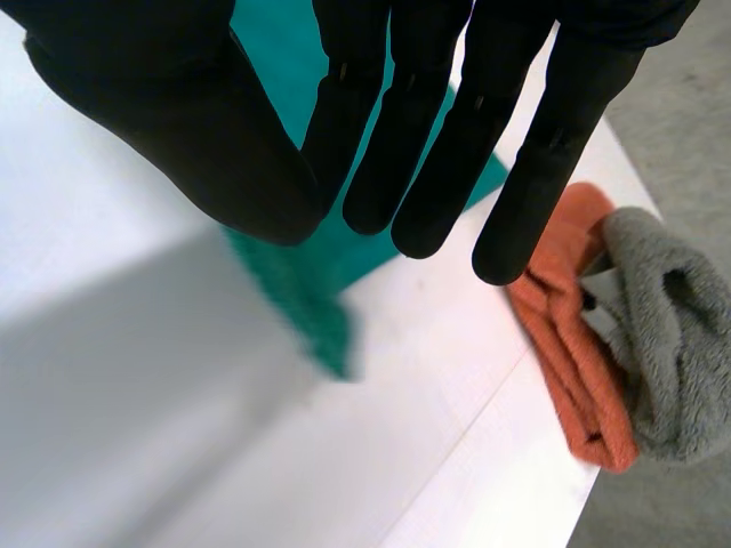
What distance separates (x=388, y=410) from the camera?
286 mm

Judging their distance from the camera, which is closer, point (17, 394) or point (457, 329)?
point (17, 394)

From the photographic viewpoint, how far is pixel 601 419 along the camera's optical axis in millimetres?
344

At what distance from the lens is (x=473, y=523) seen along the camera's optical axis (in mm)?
298

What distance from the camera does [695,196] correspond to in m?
0.63

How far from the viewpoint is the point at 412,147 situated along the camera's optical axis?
0.459 ft

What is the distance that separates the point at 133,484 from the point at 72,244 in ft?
0.38

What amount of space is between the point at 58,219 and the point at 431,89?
7.37 inches

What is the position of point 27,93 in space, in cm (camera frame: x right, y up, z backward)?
(-16.7, 8.9, -22.3)

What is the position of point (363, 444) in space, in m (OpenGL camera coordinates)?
(0.001, -0.105, -0.269)

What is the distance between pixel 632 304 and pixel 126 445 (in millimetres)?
301

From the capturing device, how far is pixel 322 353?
0.27 m

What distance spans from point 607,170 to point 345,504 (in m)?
0.55

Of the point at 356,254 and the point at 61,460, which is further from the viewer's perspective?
the point at 356,254

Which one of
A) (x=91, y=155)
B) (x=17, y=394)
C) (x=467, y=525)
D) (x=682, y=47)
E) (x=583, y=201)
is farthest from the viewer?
(x=682, y=47)

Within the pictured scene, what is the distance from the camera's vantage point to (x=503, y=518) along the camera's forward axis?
314mm

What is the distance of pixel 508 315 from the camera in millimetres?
380

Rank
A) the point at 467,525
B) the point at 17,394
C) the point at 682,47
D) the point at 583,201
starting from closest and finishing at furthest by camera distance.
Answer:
the point at 17,394
the point at 467,525
the point at 583,201
the point at 682,47

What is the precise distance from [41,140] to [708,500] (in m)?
1.12

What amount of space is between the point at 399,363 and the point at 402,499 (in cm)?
8.3

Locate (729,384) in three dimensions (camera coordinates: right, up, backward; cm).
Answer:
(22.8, -7.1, -27.7)

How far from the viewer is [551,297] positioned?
0.35 m
